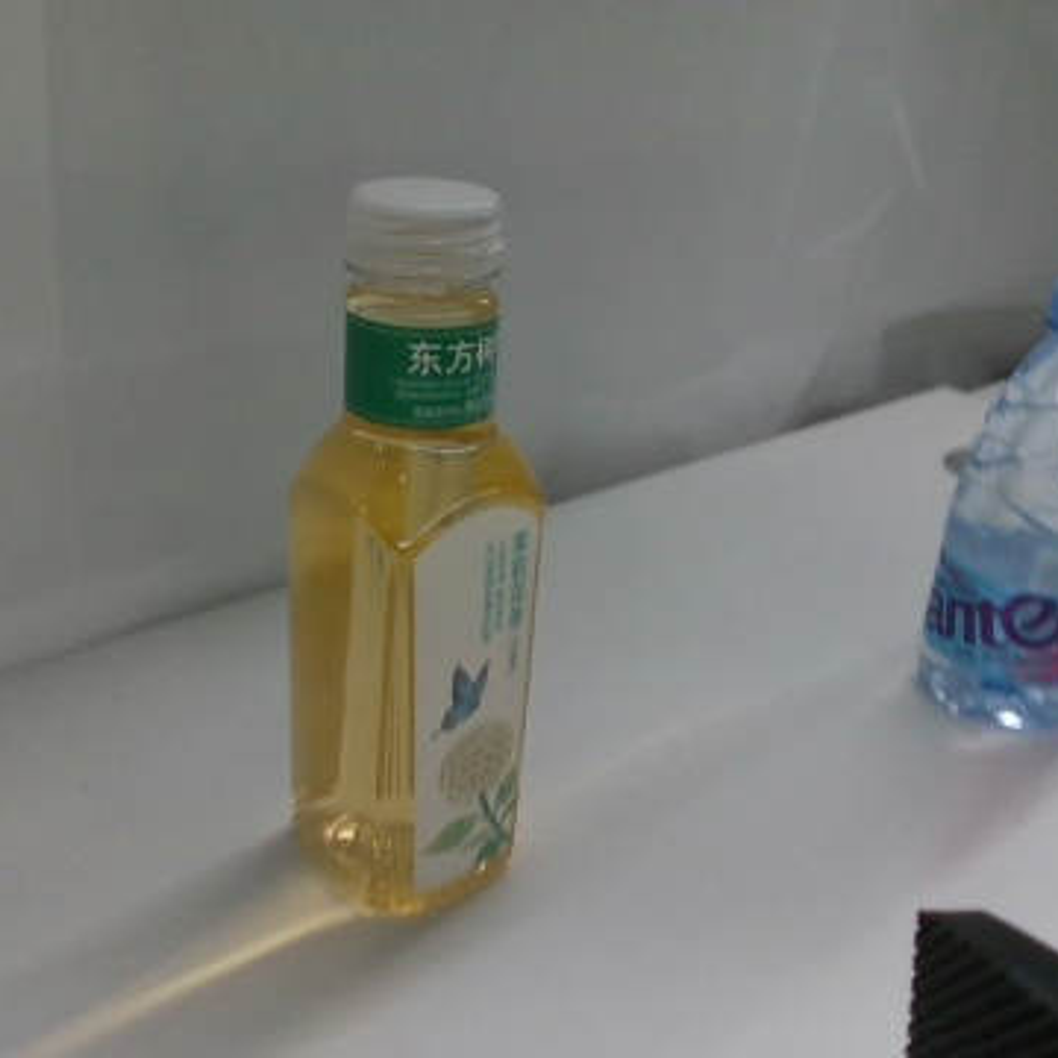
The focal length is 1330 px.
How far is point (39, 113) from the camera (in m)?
0.40
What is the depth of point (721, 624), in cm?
51.3
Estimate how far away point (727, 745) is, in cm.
44.3
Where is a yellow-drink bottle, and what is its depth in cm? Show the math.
Position in the image: (415, 559)
Edge pixels: (289, 548), (539, 548)
Apparent size = 539 - 289 = 250 px
Real size ≈ 6.3 cm
Depth = focal length * real size / apparent size = 1330 * 6.3 / 250 = 33.5 cm
